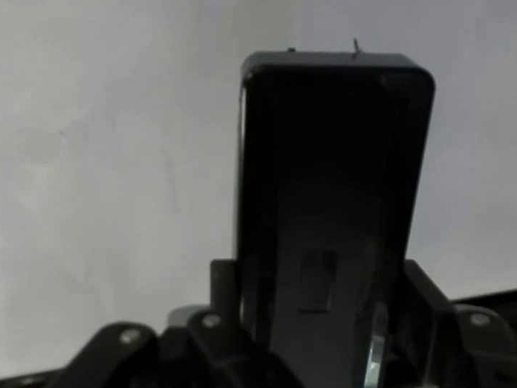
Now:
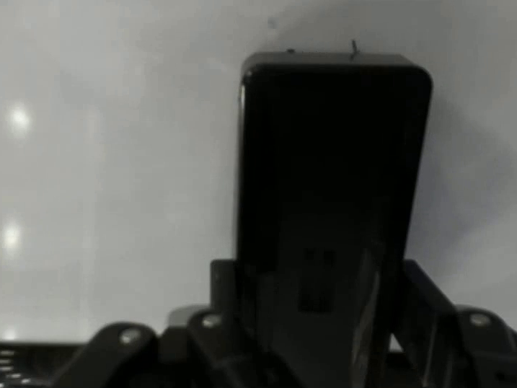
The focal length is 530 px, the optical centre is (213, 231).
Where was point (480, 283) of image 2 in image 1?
hidden
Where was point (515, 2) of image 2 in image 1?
[218, 93]
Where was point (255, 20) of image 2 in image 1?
[46, 128]
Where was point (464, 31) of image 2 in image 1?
[190, 115]
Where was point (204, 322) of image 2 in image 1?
on the gripper
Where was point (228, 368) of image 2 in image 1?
on the gripper
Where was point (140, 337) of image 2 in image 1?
on the gripper
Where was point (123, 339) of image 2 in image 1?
on the gripper
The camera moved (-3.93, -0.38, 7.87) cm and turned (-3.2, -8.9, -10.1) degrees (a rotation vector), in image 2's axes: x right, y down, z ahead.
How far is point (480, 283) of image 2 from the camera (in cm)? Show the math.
Same point in image 1: hidden, so can't triangulate
Estimated depth: about 21.1 cm
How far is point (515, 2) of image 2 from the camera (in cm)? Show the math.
Same point in image 1: (218, 93)
Lens distortion: small
Without the rotation = (218, 93) rotated by (3.2, 8.9, 10.1) degrees = (329, 69)
Parallax in x = 329 - 515 = -186 px
Pixels from centre = 329 - 213 = 116 px
Depth = (focal length * move right - pixels from centre * move ahead) / parallax = (530 * (-3.93) - 116 * 7.87) / (-186) = (-2082.9 - 912.92) / (-186) = -2995.82 / (-186) = 16.1 cm
